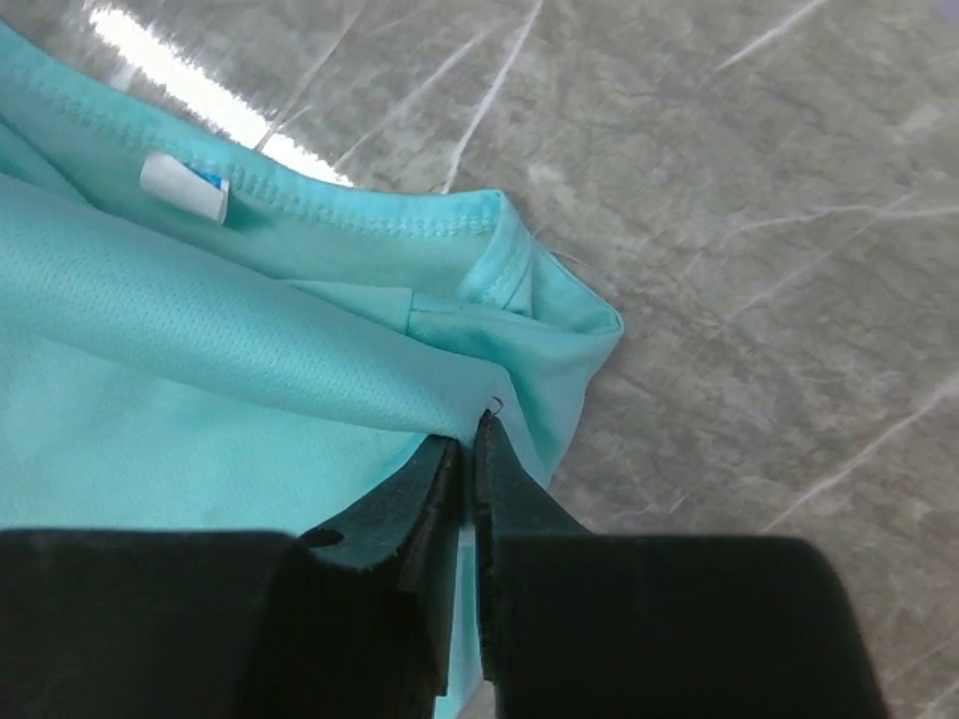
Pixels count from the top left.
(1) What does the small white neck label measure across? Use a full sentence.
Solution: The true width of the small white neck label is 1.1 centimeters.
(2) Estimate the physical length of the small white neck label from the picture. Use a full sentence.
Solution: The length of the small white neck label is about 2.5 centimeters.
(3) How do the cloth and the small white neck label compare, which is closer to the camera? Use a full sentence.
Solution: Looking at the cloth and the small white neck label, the camera sits closer to the cloth.
